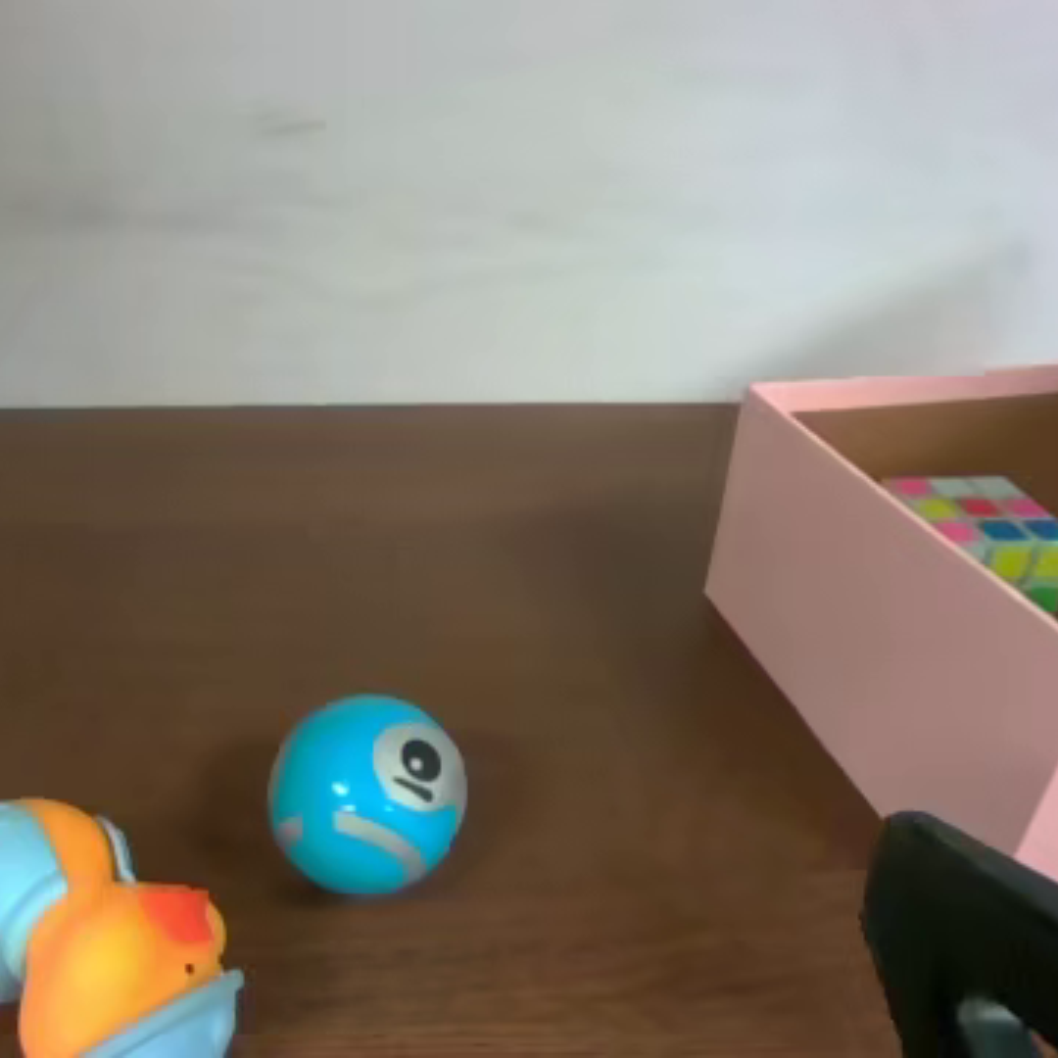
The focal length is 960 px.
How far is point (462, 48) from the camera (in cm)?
51.8
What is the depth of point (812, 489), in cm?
34.4
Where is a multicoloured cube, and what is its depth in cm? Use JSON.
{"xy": [985, 515], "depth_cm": 38.1}
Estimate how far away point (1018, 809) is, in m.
0.26
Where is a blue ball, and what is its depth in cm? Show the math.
Position in the image: (371, 768)
Opposite edges: (368, 697), (368, 894)
Span in the image = 894 - 697 = 197 px
True span ≈ 5.5 cm
Distance = focal length · true span / span in the image = 960 · 5.5 / 197 = 26.8 cm
